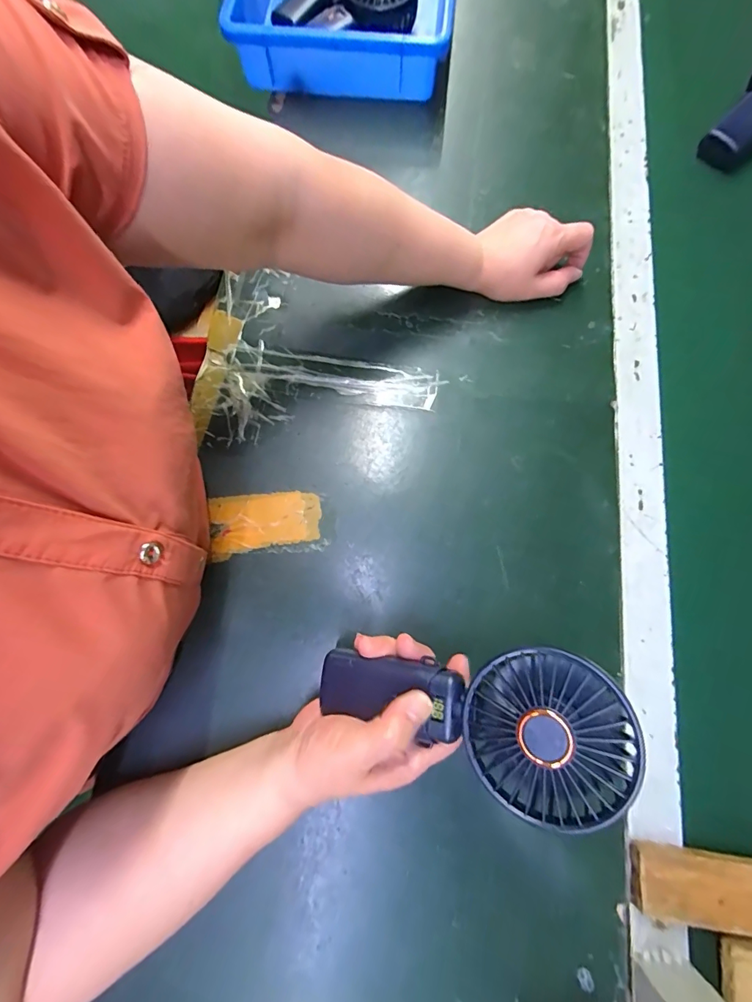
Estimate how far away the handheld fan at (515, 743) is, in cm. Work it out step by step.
Opposite edges: (333, 649), (631, 804)
Real size ≈ 19.6 cm
Apparent size = sqrt((631 - 333)^2 + (804 - 649)^2) = 336 px
Focal length ≈ 430 px
Depth = focal length * real size / apparent size = 430 * 19.6 / 336 = 25.1 cm
